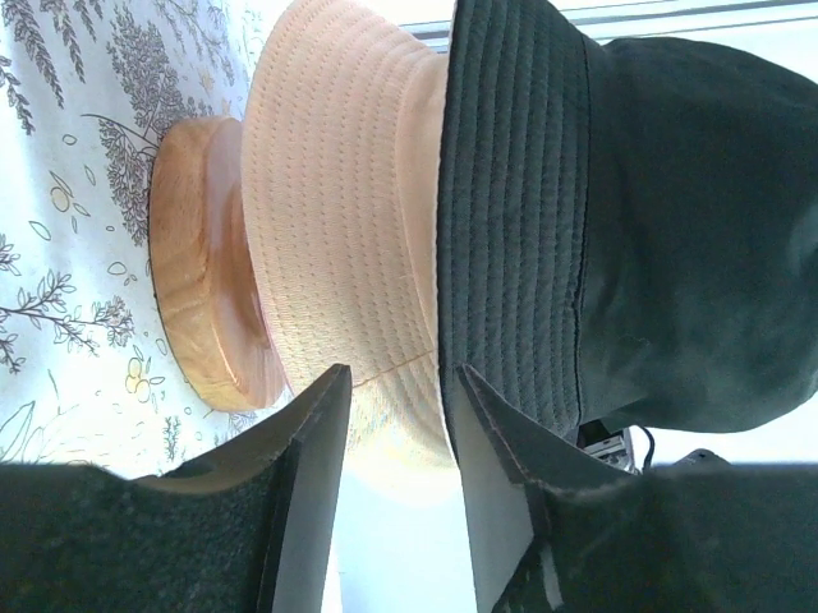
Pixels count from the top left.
Operator: If a divider were set up midway between the dark hat seen at x=629, y=192 and the tan hat seen at x=345, y=118, which compartment would the tan hat seen at x=345, y=118 end up in, from the camera's view: right or left?
Options: left | right
Robot: left
Operator: Should an alarm that triggers when the dark hat seen at x=629, y=192 is right of the gripper in the camera view stay silent?
Options: no | yes
Robot: no
